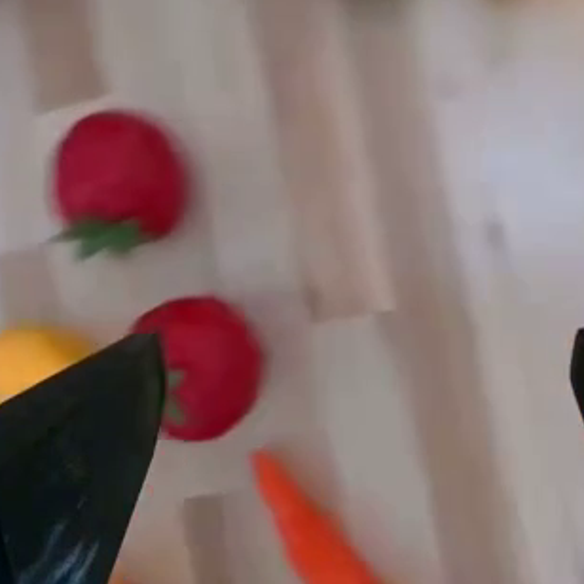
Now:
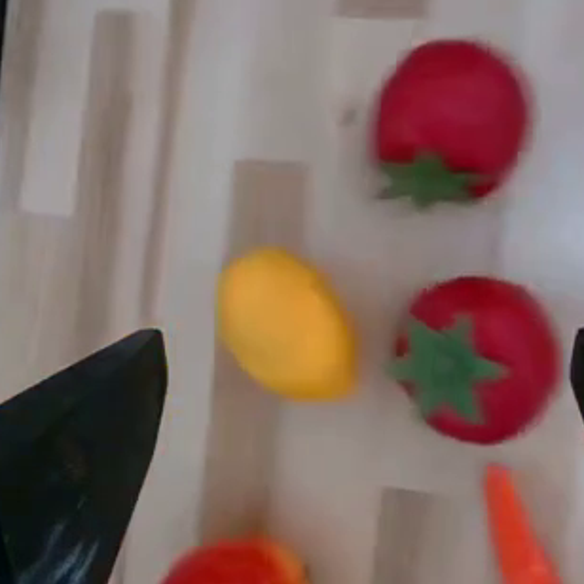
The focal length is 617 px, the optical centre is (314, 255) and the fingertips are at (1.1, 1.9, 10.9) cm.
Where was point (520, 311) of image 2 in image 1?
[197, 320]
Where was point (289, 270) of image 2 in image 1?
[22, 340]
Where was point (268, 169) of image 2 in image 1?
[16, 257]
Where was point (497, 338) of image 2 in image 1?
[178, 346]
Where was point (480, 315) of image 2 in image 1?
[164, 332]
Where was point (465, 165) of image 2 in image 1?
[122, 213]
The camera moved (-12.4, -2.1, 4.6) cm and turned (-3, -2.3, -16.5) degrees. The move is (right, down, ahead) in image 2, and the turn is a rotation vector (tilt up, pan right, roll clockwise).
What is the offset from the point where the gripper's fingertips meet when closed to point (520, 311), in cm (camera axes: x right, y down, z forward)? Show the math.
In image 1: (197, 320)
Lens distortion: small
Without the rotation = (197, 320) rotated by (3, 2.3, 16.5) degrees = (214, 256)
Disparity in x = 214 - 520 = -306 px
Pixels from centre = 214 - 314 = -100 px
Depth = (focal length · move right - pixels from centre · move ahead) / disparity = (617 · (-12.4) - (-100) · 4.6) / (-306) = (-7650.8 - (-460)) / (-306) = -7190.8 / (-306) = 23.5 cm
Right of the camera = (x - centre x) · depth / focal length = (520 - 314) · 23.5 / 617 = 7.8 cm
Down from the camera = (y - centre y) · depth / focal length = (311 - 255) · 23.5 / 617 = 2.1 cm
Offset = (right, down, depth) - fingertips = (7.8, 2.1, 23.5) - (1.1, 1.9, 10.9) = (6.7, 0.2, 12.6) cm
If I closed now, would that point be between the fingertips? no
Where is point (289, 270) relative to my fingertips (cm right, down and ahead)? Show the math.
In image 1: (22, 340)
Lens distortion: small
Without the rotation = (22, 340) rotated by (3, 2.3, 16.5) degrees = (45, 226)
Disparity in x = 45 - 289 = -244 px
Pixels from centre = 45 - 314 = -269 px
Depth = (focal length · move right - pixels from centre · move ahead) / disparity = (617 · (-12.4) - (-269) · 4.6) / (-244) = (-7650.8 - (-1237.4)) / (-244) = -6413.4 / (-244) = 26.3 cm
Right of the camera = (x - centre x) · depth / focal length = (289 - 314) · 26.3 / 617 = -1.1 cm
Down from the camera = (y - centre y) · depth / focal length = (270 - 255) · 26.3 / 617 = 0.6 cm
Offset = (right, down, depth) - fingertips = (-1.1, 0.6, 26.3) - (1.1, 1.9, 10.9) = (-2.2, -1.3, 15.4) cm
If I closed now, would that point be between the fingertips? no
